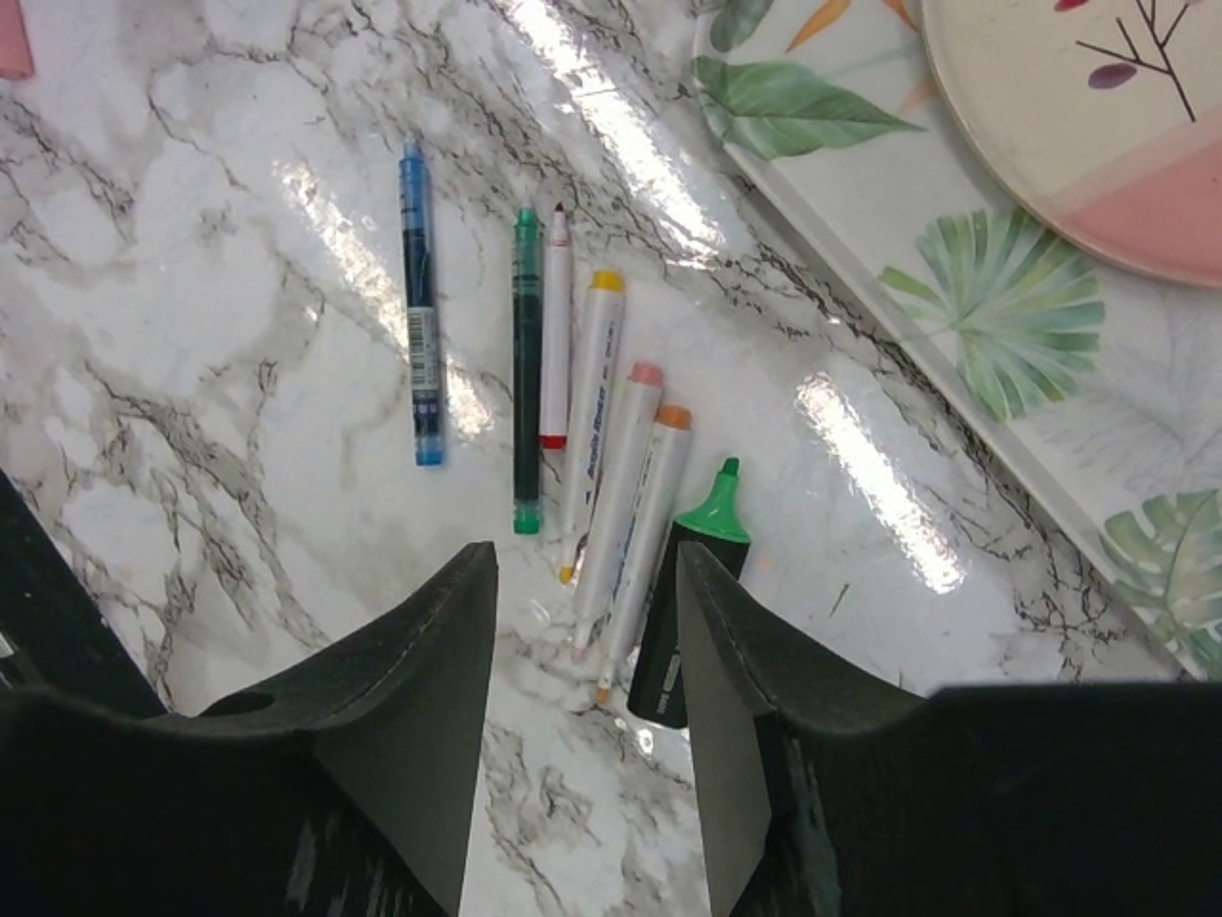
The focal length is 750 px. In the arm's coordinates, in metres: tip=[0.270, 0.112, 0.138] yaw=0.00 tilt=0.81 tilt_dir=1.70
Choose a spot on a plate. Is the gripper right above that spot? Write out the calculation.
Plate: at (1089, 100)
Spot straight below the gripper: (642, 497)
Error right in the image ≈ 0.140 m
Error up in the image ≈ 0.123 m
Image right, in the arm's axes = (cos(yaw), sin(yaw)) = (cos(0.00), sin(0.00)) = (1.000, 0.000)
Image up, in the arm's axes = (-sin(yaw), cos(yaw)) = (0.000, 1.000)
Move = error right × image right + error up × image up = 0.140 × (1.000, 0.000) + 0.123 × (0.000, 1.000) = (0.140, 0.123) m
New position = tip + move = (0.270, 0.112) + (0.140, 0.123) = (0.410, 0.235) m
Distance to move = √(0.140² + 0.123²) = 0.186 m
Lined up (within 0.02 m)? 0.186 ≥ 0.02, so no
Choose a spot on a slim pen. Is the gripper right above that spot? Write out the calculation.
Slim pen: at (413, 172)
Spot straight below the gripper: (642, 497)
Error right in the image ≈ -0.081 m
Error up in the image ≈ 0.116 m
Image right, in the arm's axes = (cos(yaw), sin(yaw)) = (cos(0.00), sin(0.00)) = (1.000, 0.000)
Image up, in the arm's axes = (-sin(yaw), cos(yaw)) = (0.000, 1.000)
Move = error right × image right + error up × image up = -0.081 × (1.000, 0.000) + 0.116 × (0.000, 1.000) = (-0.081, 0.116) m
New position = tip + move = (0.270, 0.112) + (-0.081, 0.116) = (0.189, 0.228) m
Distance to move = √((-0.081)² + 0.116²) = 0.141 m
Lined up (within 0.02 m)? 0.141 ≥ 0.02, so no
